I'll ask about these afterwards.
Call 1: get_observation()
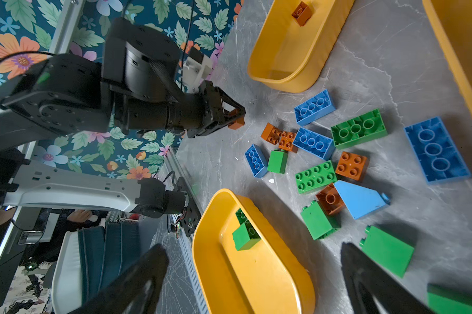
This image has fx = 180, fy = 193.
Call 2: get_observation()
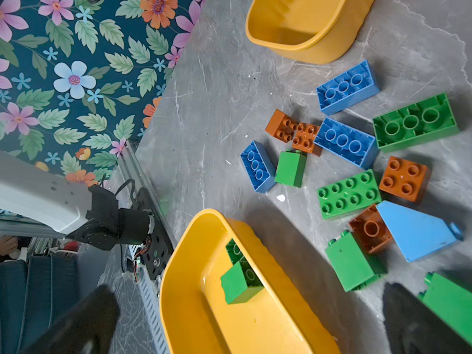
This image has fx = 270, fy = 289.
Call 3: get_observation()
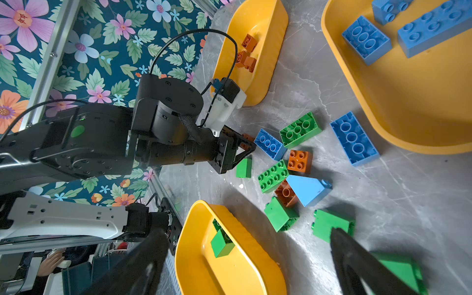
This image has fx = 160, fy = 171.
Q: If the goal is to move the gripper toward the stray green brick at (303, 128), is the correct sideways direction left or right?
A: right
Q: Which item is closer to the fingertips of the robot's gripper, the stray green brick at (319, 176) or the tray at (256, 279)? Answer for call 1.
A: stray green brick
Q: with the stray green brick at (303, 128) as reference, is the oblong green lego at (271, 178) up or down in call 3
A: down
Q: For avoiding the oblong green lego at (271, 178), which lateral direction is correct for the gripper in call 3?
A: left
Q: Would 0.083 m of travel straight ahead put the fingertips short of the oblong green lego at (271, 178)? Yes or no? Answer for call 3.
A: yes
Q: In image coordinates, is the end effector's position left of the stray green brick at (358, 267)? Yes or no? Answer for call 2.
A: yes
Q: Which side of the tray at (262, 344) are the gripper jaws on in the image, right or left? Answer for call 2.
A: left
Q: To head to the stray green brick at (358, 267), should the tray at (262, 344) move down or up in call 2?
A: up
